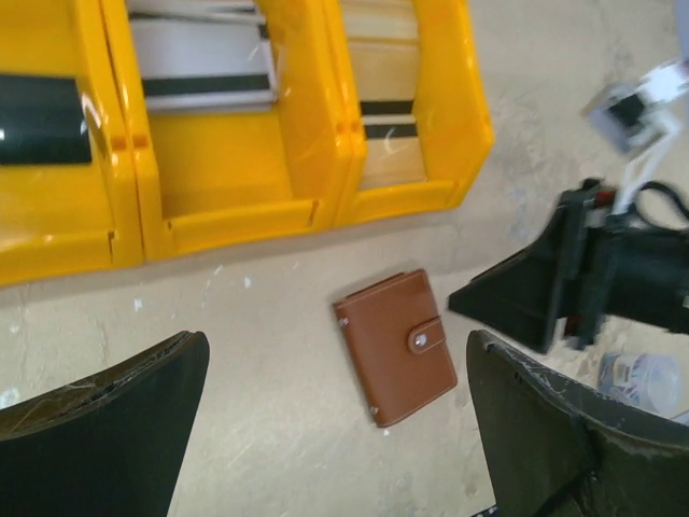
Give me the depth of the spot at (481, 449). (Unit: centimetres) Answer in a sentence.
The camera is separated from the spot at (481, 449) by 41.1 centimetres.
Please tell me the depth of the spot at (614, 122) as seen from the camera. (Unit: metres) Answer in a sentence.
From where the picture was taken, the spot at (614, 122) is about 0.245 metres away.
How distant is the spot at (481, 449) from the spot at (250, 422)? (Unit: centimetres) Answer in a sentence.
In the real scene, the spot at (250, 422) and the spot at (481, 449) are separated by 21.8 centimetres, point to point.
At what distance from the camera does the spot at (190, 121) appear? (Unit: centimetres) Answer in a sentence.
Relative to the camera, the spot at (190, 121) sits at a depth of 31.2 centimetres.
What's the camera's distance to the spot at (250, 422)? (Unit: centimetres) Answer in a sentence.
From the lens, the spot at (250, 422) is about 32.0 centimetres away.
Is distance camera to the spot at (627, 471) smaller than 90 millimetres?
yes
